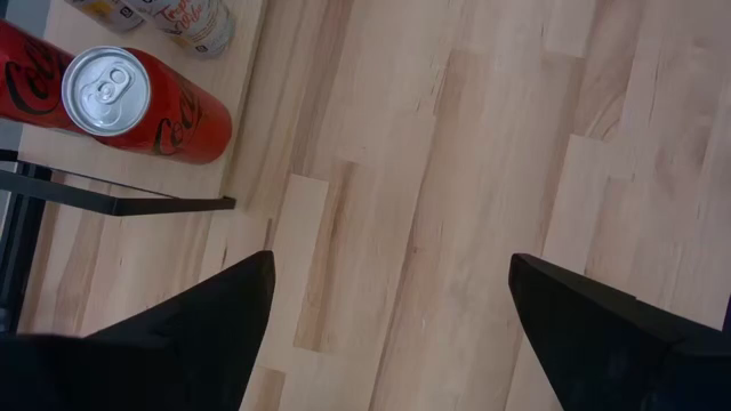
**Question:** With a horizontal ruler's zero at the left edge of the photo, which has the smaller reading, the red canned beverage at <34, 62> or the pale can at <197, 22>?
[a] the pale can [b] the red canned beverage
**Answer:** b

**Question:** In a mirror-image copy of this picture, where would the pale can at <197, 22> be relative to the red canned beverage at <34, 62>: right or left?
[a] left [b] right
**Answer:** a

